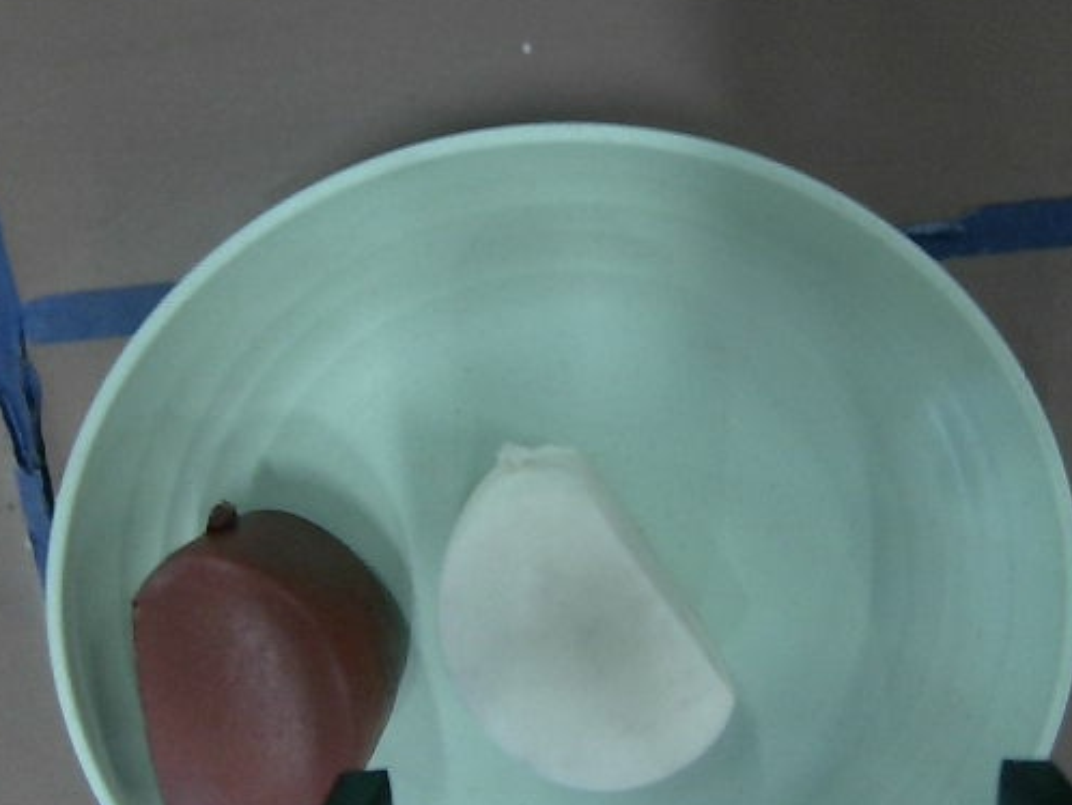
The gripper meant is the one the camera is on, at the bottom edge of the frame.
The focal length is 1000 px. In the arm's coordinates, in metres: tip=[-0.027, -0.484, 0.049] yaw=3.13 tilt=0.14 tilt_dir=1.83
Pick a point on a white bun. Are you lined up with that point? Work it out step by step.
White bun: at (582, 646)
Spot straight below the gripper: (672, 712)
Error right in the image: about -0.016 m
Error up in the image: about 0.013 m
Image right, in the arm's axes = (cos(yaw), sin(yaw)) = (cos(3.13), sin(3.13)) = (-1.000, 0.012)
Image up, in the arm's axes = (-sin(yaw), cos(yaw)) = (-0.012, -1.000)
Move = error right * image right + error up * image up = -0.016 * (-1.000, 0.012) + 0.013 * (-0.012, -1.000) = (0.016, -0.013) m
Target = tip + move = (-0.027, -0.484) + (0.016, -0.013) = (-0.011, -0.497) m
Distance to move = sqrt(0.016^2 + (-0.013)^2) = 0.021 m
Lined up (within 0.02 m)? 0.021 >= 0.02, so no
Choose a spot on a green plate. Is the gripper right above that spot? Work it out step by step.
Green plate: at (866, 390)
Spot straight below the gripper: (672, 712)
Error right in the image: about 0.042 m
Error up in the image: about 0.054 m
Image right, in the arm's axes = (cos(yaw), sin(yaw)) = (cos(3.13), sin(3.13)) = (-1.000, 0.012)
Image up, in the arm's axes = (-sin(yaw), cos(yaw)) = (-0.012, -1.000)
Move = error right * image right + error up * image up = 0.042 * (-1.000, 0.012) + 0.054 * (-0.012, -1.000) = (-0.043, -0.053) m
Target = tip + move = (-0.027, -0.484) + (-0.043, -0.053) = (-0.070, -0.537) m
Distance to move = sqrt((-0.043)^2 + (-0.053)^2) = 0.068 m
Lined up (within 0.02 m)? 0.068 >= 0.02, so no
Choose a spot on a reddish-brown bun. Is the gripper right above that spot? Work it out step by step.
Reddish-brown bun: at (261, 704)
Spot straight below the gripper: (672, 712)
Error right in the image: about -0.074 m
Error up in the image: about 0.007 m
Image right, in the arm's axes = (cos(yaw), sin(yaw)) = (cos(3.13), sin(3.13)) = (-1.000, 0.012)
Image up, in the arm's axes = (-sin(yaw), cos(yaw)) = (-0.012, -1.000)
Move = error right * image right + error up * image up = -0.074 * (-1.000, 0.012) + 0.007 * (-0.012, -1.000) = (0.074, -0.008) m
Target = tip + move = (-0.027, -0.484) + (0.074, -0.008) = (0.047, -0.492) m
Distance to move = sqrt(0.074^2 + (-0.008)^2) = 0.074 m
Lined up (within 0.02 m)? 0.074 >= 0.02, so no
